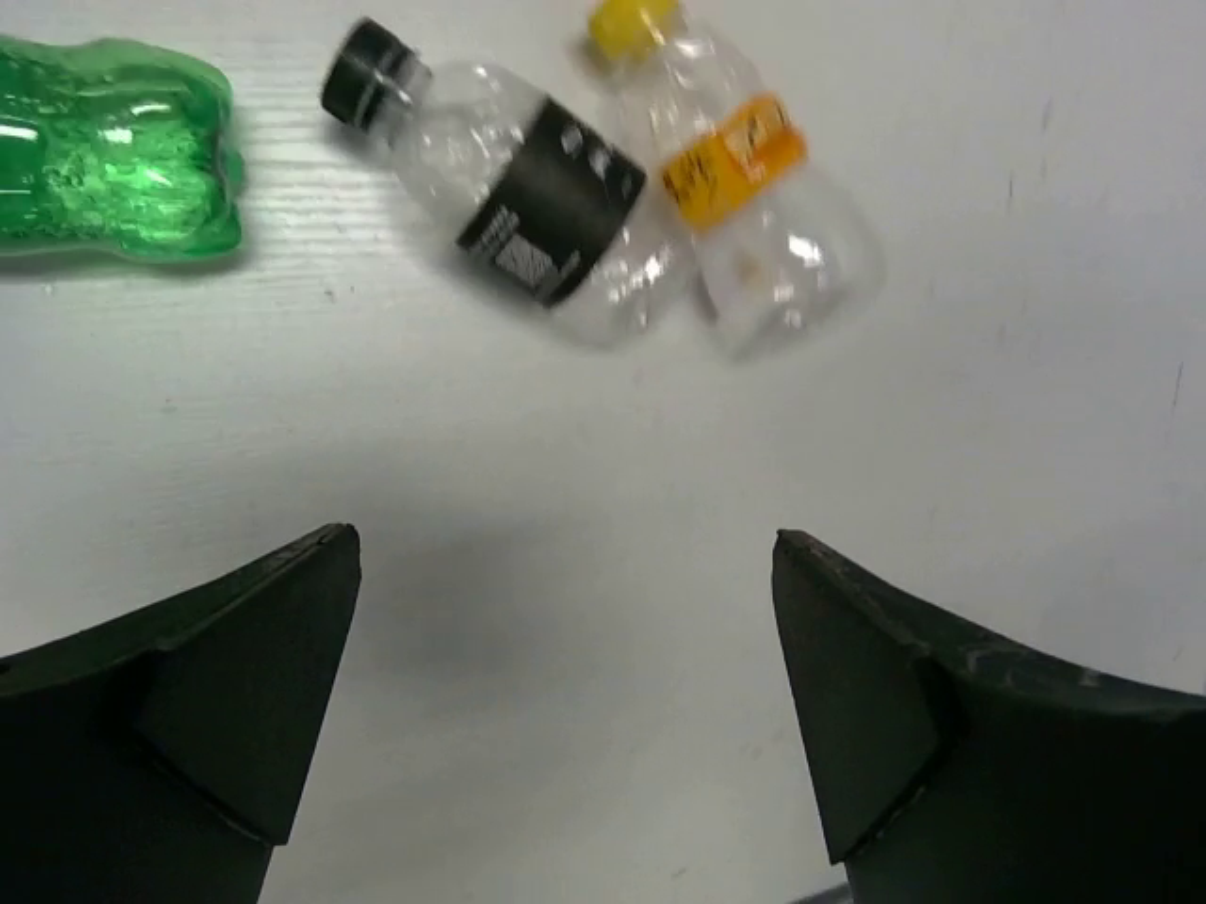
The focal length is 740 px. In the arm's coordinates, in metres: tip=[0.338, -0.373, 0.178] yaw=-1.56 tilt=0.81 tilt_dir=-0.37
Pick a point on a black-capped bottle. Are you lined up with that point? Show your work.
Black-capped bottle: at (537, 209)
Going straight down, the gripper lands at: (432, 446)
Offset right in the picture ≈ 0.025 m
Offset up in the picture ≈ 0.083 m
Picture right, in the arm's axes = (cos(yaw), sin(yaw)) = (cos(-1.56), sin(-1.56)) = (0.011, -1.000)
Picture up, in the arm's axes = (-sin(yaw), cos(yaw)) = (1.000, 0.011)
Move = offset right * picture right + offset up * picture up = 0.025 * (0.011, -1.000) + 0.083 * (1.000, 0.011) = (0.083, -0.024) m
New position = tip + move = (0.338, -0.373) + (0.083, -0.024) = (0.421, -0.397) m
Length of the move = sqrt(0.083^2 + (-0.024)^2) = 0.086 m
Lined up (within 0.02 m)? 0.086 >= 0.02, so no
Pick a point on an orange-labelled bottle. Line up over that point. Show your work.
Orange-labelled bottle: at (745, 179)
Going straight down, the gripper lands at: (432, 446)
Offset right in the picture ≈ 0.102 m
Offset up in the picture ≈ 0.099 m
Picture right, in the arm's axes = (cos(yaw), sin(yaw)) = (cos(-1.56), sin(-1.56)) = (0.011, -1.000)
Picture up, in the arm's axes = (-sin(yaw), cos(yaw)) = (1.000, 0.011)
Move = offset right * picture right + offset up * picture up = 0.102 * (0.011, -1.000) + 0.099 * (1.000, 0.011) = (0.100, -0.101) m
New position = tip + move = (0.338, -0.373) + (0.100, -0.101) = (0.438, -0.474) m
Length of the move = sqrt(0.100^2 + (-0.101)^2) = 0.142 m
Lined up before the move (within 0.02 m)? 0.142 >= 0.02, so no
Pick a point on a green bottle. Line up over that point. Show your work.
Green bottle: at (114, 153)
Going straight down, the gripper lands at: (432, 446)
Offset right in the picture ≈ -0.094 m
Offset up in the picture ≈ 0.092 m
Picture right, in the arm's axes = (cos(yaw), sin(yaw)) = (cos(-1.56), sin(-1.56)) = (0.011, -1.000)
Picture up, in the arm's axes = (-sin(yaw), cos(yaw)) = (1.000, 0.011)
Move = offset right * picture right + offset up * picture up = -0.094 * (0.011, -1.000) + 0.092 * (1.000, 0.011) = (0.091, 0.095) m
New position = tip + move = (0.338, -0.373) + (0.091, 0.095) = (0.429, -0.278) m
Length of the move = sqrt(0.091^2 + 0.095^2) = 0.132 m
Lined up before the move (within 0.02 m)? 0.132 >= 0.02, so no
